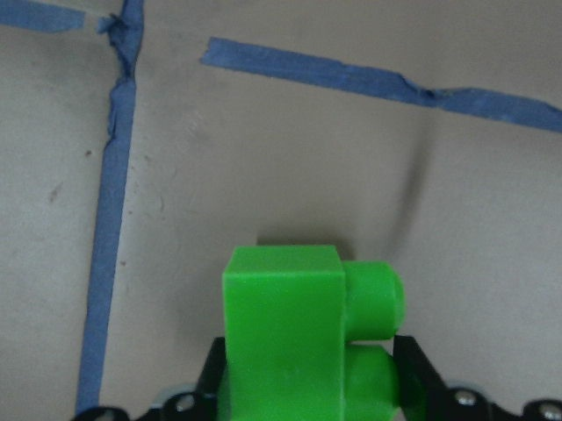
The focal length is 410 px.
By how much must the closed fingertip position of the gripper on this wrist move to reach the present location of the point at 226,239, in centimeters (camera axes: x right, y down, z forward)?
(-3.4, -4.6, 0.4)

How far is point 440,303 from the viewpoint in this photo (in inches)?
6.54

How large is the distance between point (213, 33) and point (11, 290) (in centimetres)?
13.4

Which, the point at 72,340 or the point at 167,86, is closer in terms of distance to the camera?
the point at 167,86

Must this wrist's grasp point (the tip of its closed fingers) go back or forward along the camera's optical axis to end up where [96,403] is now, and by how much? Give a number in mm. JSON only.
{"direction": "forward", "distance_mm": 19}

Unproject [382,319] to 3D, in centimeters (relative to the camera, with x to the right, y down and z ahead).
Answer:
(3.3, 3.6, 13.4)

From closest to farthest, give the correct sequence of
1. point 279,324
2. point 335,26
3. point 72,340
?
point 279,324, point 335,26, point 72,340

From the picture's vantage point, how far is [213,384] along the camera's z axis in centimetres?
12.0

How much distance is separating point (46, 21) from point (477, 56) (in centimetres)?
15.9

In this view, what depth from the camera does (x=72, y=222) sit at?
164mm

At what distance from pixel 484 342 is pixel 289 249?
93 mm

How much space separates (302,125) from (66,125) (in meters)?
0.091

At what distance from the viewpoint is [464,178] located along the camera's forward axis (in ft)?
0.513

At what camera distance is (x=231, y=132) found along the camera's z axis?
15.6 cm

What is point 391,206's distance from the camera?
6.27 inches

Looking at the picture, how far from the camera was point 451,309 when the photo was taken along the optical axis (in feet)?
0.546

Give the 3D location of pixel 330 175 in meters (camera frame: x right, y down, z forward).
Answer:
(0.018, -0.013, 0.158)

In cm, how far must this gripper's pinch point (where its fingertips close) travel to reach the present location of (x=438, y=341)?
5.4

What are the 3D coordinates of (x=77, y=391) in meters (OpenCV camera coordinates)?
(-0.090, 0.080, 0.179)

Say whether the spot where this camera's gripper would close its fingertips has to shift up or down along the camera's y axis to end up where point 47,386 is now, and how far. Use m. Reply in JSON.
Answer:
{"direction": "down", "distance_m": 0.020}

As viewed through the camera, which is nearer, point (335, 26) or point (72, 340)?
point (335, 26)

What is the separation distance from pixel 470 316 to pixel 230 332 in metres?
0.101

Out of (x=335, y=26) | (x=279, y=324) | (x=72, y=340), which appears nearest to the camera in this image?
(x=279, y=324)

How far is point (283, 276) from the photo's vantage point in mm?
123

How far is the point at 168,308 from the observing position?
0.558 ft

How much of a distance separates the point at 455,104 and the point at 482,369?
11.0 cm
